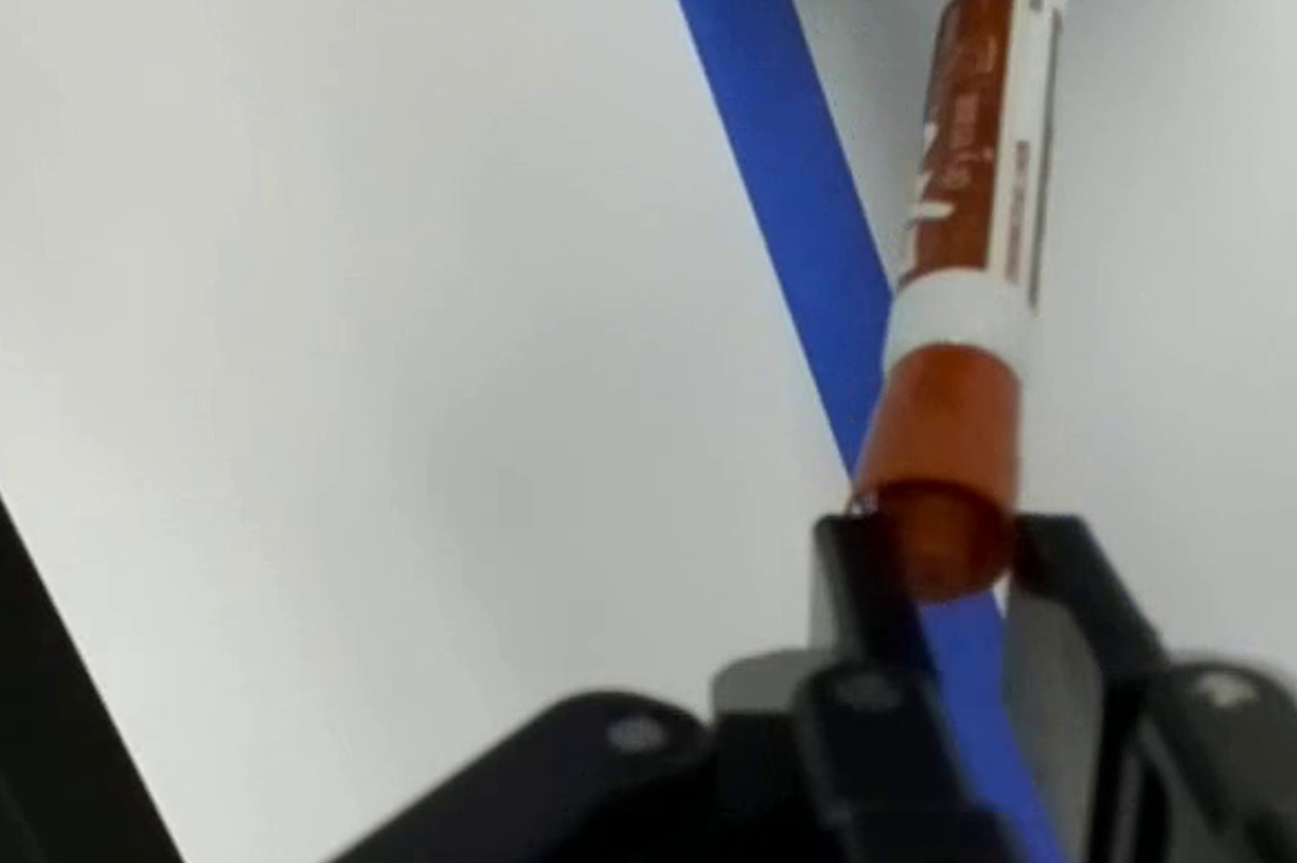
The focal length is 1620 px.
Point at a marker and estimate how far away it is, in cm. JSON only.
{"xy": [939, 459], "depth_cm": 17.1}
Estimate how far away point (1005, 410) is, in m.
0.181
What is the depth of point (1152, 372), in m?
0.347
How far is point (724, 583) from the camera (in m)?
0.397
